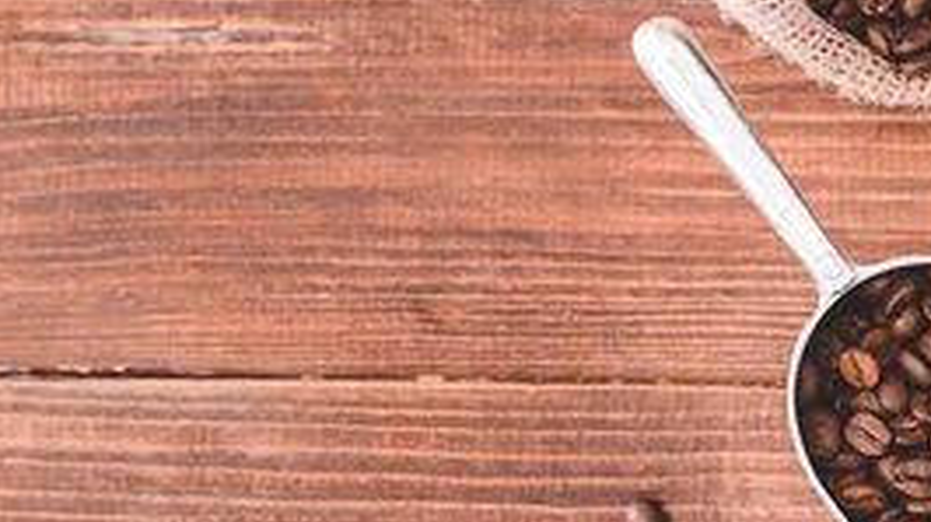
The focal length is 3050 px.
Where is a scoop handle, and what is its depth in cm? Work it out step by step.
Location: (736, 145)
Edge pixels: (645, 22), (841, 285)
Apparent size = sqrt((841 - 645)**2 + (285 - 22)**2) = 328 px
Physical size ~ 6.6 cm
Depth = focal length * physical size / apparent size = 3050 * 6.6 / 328 = 61.4 cm
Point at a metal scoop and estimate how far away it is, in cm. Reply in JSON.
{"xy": [838, 285], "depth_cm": 62.6}
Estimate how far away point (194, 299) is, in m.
0.659
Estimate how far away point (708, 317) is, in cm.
65.1
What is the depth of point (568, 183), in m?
0.654
